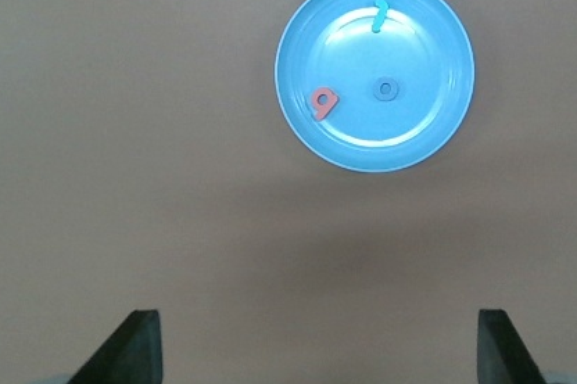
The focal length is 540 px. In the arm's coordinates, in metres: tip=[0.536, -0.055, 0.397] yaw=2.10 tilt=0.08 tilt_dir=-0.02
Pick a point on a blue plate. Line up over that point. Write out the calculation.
Blue plate: at (308, 31)
Spot straight below the gripper: (361, 120)
Error right in the image ≈ -0.051 m
Error up in the image ≈ 0.091 m
Image right, in the arm's axes = (cos(yaw), sin(yaw)) = (cos(2.10), sin(2.10)) = (-0.505, 0.863)
Image up, in the arm's axes = (-sin(yaw), cos(yaw)) = (-0.863, -0.505)
Move = error right * image right + error up * image up = -0.051 * (-0.505, 0.863) + 0.091 * (-0.863, -0.505) = (-0.053, -0.090) m
New position = tip + move = (0.536, -0.055) + (-0.053, -0.090) = (0.483, -0.145) m
Length of the move = sqrt((-0.053)^2 + (-0.090)^2) = 0.104 m
Lined up before moving (within 0.02 m)? 0.104 >= 0.02, so no
